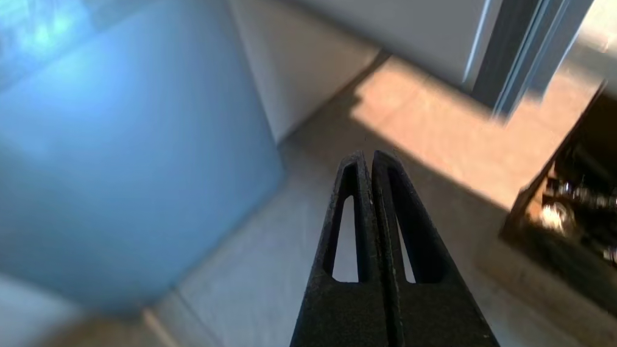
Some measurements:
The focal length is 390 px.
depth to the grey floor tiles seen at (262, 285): 112.9 cm
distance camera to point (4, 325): 91.9 cm
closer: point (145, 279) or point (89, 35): point (89, 35)
